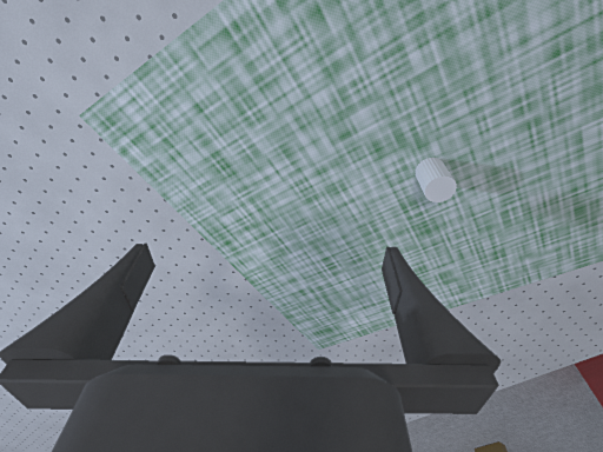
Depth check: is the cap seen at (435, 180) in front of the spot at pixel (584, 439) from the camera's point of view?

yes

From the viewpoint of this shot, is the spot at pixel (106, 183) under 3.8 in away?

no

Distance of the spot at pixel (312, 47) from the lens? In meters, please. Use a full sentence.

The spot at pixel (312, 47) appears at a camera distance of 0.159 m.

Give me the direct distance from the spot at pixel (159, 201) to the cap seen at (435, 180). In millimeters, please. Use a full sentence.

As the crow flies, the spot at pixel (159, 201) to the cap seen at (435, 180) is 167 mm.

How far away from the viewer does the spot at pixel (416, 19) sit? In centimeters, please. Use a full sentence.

The spot at pixel (416, 19) is at a depth of 15.1 cm.

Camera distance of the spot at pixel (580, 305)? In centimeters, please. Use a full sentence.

From the viewpoint of this photo, the spot at pixel (580, 305) is 27.2 cm away.

